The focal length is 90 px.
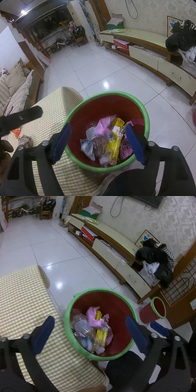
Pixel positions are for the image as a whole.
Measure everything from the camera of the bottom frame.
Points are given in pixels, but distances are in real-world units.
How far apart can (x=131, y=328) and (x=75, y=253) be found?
4.182 feet

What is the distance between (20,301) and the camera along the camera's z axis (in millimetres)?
218

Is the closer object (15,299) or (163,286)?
(15,299)

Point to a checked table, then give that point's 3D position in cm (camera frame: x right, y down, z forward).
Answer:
(16, 304), at (-25.5, 3.8, 20.6)

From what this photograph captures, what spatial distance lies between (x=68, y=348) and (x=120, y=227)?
1.573m

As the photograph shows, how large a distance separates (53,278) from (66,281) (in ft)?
0.442

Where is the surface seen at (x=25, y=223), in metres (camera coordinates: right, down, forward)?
(-1.893, -1.894, 1.345)

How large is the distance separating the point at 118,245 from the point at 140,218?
2.052 feet

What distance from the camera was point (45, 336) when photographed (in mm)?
76

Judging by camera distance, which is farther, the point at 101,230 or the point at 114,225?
the point at 114,225

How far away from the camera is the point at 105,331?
339mm

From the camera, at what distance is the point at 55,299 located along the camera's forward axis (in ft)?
2.419

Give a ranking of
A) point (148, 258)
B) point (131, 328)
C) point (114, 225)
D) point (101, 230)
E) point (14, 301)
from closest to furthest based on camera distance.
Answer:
1. point (131, 328)
2. point (14, 301)
3. point (148, 258)
4. point (101, 230)
5. point (114, 225)

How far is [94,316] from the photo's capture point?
34.7 centimetres

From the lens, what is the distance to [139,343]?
7.6 centimetres

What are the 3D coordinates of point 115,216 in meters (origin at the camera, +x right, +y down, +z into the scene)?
(0.314, -1.233, 1.088)

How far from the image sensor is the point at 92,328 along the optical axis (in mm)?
313

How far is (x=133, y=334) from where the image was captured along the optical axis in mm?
89
